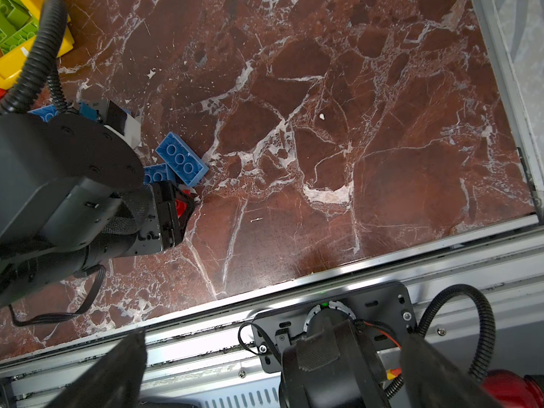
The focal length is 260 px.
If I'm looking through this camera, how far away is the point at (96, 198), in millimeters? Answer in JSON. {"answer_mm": 146}
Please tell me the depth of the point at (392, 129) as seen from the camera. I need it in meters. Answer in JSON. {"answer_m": 0.318}
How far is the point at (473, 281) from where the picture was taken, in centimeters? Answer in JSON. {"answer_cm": 31.3}
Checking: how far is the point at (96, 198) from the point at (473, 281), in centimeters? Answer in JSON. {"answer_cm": 38.8}
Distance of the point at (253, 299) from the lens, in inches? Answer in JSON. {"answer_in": 14.2}
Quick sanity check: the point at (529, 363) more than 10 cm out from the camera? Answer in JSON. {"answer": true}
